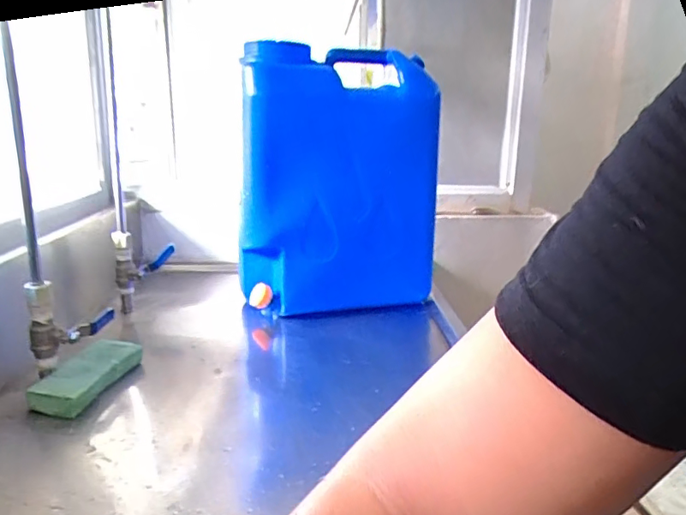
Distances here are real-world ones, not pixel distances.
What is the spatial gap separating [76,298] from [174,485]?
1.749ft

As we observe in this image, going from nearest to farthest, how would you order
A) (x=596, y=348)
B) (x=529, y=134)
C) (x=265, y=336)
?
(x=596, y=348) < (x=265, y=336) < (x=529, y=134)

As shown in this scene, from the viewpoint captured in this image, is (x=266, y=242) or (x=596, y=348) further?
(x=266, y=242)

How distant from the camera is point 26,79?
1.183 metres

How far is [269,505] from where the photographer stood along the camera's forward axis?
0.468 metres

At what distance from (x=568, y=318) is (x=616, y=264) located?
25 mm

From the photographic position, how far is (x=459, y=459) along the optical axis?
201mm

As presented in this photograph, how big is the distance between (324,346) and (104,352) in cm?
29.9

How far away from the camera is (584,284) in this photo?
0.653ft

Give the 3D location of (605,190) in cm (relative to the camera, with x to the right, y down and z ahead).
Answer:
(10.2, -2.6, 21.0)

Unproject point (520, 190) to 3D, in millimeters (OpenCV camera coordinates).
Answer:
(398, -150, 1209)

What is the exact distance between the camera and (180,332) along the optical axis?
95.3 cm

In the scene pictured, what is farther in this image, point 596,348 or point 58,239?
point 58,239

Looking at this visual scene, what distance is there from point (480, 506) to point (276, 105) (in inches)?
26.77

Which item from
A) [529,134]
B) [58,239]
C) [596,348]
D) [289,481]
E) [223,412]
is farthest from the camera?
[529,134]

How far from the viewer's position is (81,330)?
0.641 m

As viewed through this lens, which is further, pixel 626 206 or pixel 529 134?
pixel 529 134

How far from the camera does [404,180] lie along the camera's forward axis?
0.883 m

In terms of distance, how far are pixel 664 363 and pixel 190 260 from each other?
1.066 m

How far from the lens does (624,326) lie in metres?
0.188

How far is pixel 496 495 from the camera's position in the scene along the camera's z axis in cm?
19.5

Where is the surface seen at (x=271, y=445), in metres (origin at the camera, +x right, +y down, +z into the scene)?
(-0.074, 0.193, 0.553)

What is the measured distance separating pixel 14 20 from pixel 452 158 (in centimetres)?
103.6
